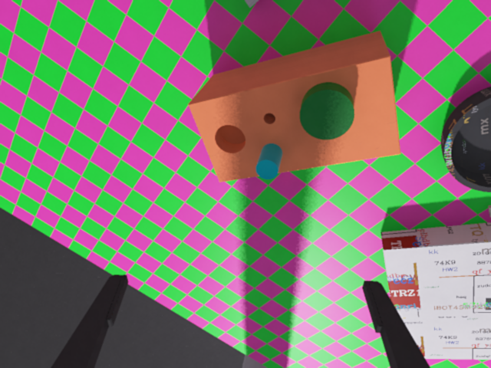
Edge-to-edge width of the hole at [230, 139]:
0.021 m
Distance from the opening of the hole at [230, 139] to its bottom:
0.013 m
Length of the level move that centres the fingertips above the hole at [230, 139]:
0.033 m
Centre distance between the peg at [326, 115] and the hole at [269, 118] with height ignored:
0.035 m
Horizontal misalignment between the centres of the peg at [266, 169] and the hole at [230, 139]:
0.029 m
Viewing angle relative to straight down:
36 deg
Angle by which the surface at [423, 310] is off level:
0 deg
